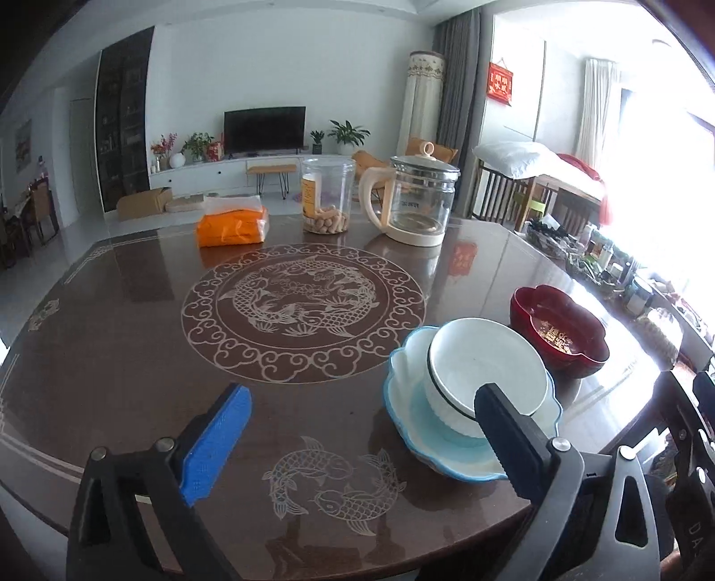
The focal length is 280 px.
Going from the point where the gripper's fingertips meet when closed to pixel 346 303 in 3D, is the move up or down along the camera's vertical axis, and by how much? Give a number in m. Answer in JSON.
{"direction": "up", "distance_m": 0.040}

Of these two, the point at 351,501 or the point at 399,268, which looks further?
the point at 399,268

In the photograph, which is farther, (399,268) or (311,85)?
(311,85)

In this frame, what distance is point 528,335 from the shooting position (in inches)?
11.84

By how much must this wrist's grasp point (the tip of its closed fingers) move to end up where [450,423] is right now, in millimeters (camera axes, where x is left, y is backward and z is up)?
(-68, -60, -54)

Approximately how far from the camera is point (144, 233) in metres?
0.539

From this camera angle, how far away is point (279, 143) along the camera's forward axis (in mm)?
2373

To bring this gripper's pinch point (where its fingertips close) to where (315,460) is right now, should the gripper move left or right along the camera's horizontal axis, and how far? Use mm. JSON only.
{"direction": "left", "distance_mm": 38}

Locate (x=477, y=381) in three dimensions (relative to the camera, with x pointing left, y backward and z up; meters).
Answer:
(-0.103, -0.225, -0.066)

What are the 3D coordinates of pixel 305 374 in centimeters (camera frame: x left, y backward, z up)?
(5.8, -27.7, -7.0)

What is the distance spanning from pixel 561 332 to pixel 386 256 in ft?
1.115

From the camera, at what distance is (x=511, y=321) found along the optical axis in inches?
13.83

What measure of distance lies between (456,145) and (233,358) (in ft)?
8.775

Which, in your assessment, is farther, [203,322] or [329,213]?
[329,213]

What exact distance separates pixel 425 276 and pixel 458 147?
2370 millimetres

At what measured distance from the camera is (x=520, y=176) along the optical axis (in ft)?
4.849

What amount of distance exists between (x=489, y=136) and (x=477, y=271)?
2292 mm

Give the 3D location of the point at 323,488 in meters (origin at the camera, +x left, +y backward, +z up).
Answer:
(0.030, -0.185, -0.144)

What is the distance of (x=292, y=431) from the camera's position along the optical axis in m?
0.224

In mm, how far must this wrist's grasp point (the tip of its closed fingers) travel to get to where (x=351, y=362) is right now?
171

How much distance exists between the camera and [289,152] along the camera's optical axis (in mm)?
2456

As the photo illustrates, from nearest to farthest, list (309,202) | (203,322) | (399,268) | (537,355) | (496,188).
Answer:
(537,355)
(203,322)
(399,268)
(309,202)
(496,188)

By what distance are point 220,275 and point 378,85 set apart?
9.647ft

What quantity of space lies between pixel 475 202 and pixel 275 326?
2.490 metres

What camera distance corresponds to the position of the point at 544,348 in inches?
10.81

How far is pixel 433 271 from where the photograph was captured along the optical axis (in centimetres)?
48.3

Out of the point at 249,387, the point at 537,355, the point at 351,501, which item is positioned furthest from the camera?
the point at 249,387
